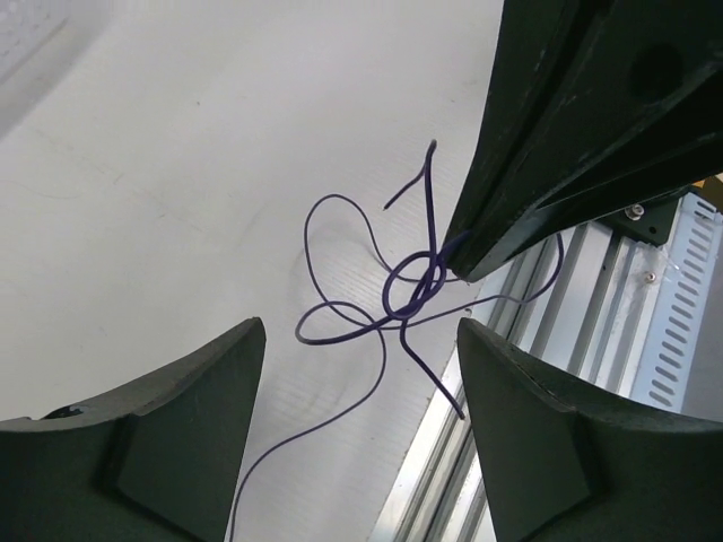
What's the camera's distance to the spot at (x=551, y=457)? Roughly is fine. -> 8 cm.
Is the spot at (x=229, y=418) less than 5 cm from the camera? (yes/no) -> No
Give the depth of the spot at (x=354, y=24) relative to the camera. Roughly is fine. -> The depth is 39 cm.
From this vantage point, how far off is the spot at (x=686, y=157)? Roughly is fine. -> The spot at (x=686, y=157) sits about 11 cm away.
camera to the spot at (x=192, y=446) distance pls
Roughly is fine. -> About 9 cm.
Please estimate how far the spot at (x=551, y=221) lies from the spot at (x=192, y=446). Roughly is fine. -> The distance is about 11 cm.
